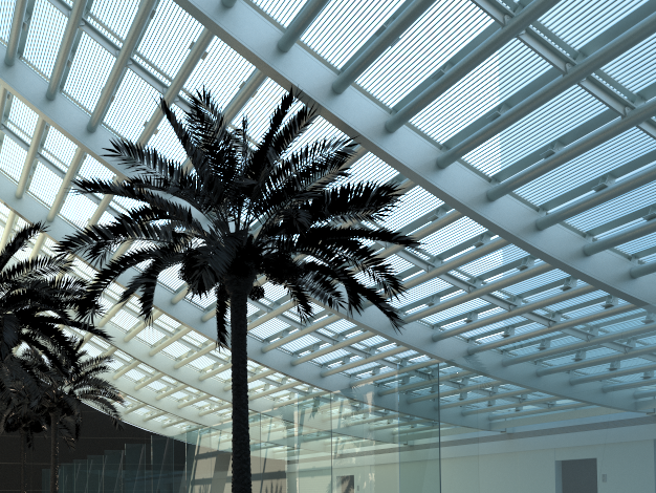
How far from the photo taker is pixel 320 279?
14959 millimetres

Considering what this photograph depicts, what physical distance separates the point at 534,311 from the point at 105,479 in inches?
512

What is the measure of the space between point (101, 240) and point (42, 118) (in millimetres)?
5919

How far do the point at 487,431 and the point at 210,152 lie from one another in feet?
18.9

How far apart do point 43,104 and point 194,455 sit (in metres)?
7.44

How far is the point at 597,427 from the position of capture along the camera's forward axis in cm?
789

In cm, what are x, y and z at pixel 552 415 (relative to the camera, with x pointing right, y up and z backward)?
(206, -154, -844)

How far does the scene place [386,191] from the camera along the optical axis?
12.6m

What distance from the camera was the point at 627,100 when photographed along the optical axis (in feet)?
39.9

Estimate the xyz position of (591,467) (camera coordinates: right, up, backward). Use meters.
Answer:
(2.28, -1.88, -7.88)

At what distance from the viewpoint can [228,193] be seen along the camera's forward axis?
41.2 ft

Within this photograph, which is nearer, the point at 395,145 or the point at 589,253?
the point at 395,145

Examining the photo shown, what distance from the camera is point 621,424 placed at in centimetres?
764

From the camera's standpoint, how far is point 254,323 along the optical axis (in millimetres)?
23736

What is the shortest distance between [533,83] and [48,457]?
3323 centimetres

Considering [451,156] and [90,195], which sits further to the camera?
[90,195]

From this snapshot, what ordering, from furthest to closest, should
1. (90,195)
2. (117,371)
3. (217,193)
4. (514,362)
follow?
(117,371) → (90,195) → (217,193) → (514,362)

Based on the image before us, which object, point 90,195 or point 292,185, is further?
point 90,195

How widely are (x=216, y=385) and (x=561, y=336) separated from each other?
23659 mm

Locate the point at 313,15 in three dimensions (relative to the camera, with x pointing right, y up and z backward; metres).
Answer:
(-0.22, 2.92, -12.95)

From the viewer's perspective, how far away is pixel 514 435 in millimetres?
8916

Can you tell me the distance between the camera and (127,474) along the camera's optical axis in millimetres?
22323

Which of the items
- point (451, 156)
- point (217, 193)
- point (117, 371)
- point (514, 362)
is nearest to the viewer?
point (514, 362)
